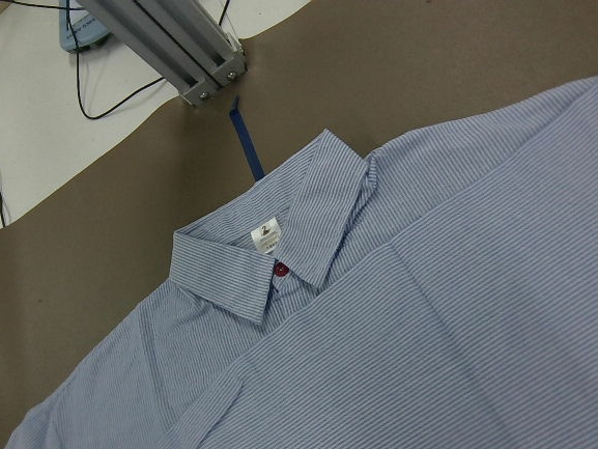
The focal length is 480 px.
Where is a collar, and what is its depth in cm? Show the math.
Position in the image: (326, 181)
Endpoints: (196, 294), (374, 174)
Size in pixels = sqrt((374 - 196)^2 + (294 - 174)^2) = 215 px
Actual size: about 17.4 cm
Depth = focal length * actual size / size in pixels = 480 * 17.4 / 215 = 38.8 cm
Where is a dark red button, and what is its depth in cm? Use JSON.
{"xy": [280, 269], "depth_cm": 37.6}
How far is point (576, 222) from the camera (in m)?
0.291
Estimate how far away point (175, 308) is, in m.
0.418
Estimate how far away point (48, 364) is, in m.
0.475
